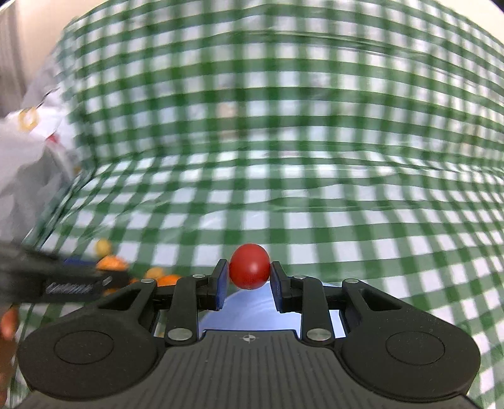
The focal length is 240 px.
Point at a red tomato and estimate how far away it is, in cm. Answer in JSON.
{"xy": [249, 266], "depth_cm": 13.5}
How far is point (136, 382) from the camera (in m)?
0.037
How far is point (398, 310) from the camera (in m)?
0.062
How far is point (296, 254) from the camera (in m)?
0.288
